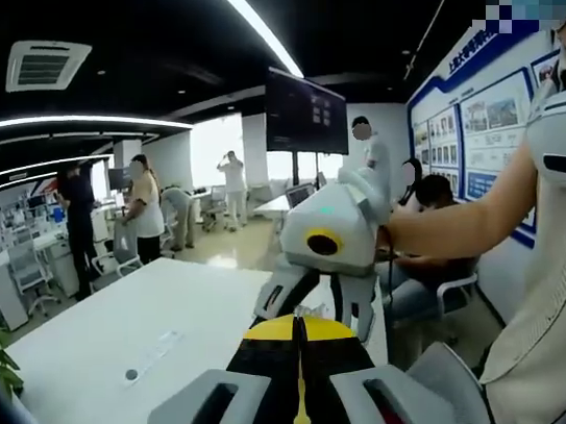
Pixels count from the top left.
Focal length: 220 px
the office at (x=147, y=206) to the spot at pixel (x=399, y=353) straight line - 222 cm.
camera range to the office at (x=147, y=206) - 179 cm.
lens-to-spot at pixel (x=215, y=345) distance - 51 cm.
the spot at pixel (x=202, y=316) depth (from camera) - 65 cm.
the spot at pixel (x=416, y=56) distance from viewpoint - 221 cm.
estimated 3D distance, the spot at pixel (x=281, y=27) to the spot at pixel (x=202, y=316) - 281 cm.
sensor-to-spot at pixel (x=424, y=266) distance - 95 cm.
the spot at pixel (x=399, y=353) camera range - 82 cm.
